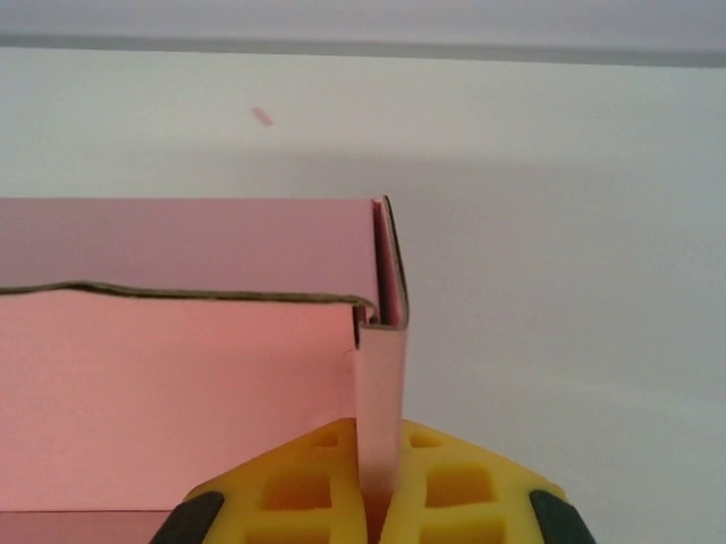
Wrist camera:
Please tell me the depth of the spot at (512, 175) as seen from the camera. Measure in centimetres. 34.1 cm
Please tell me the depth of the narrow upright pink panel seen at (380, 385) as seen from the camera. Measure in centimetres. 6.0 cm
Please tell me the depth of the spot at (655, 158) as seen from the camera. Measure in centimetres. 33.2 cm
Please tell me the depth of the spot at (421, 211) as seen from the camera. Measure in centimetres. 33.6 cm
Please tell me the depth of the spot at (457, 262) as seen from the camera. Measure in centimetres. 31.3 cm
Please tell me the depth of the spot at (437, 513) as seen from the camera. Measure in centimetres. 5.9 cm
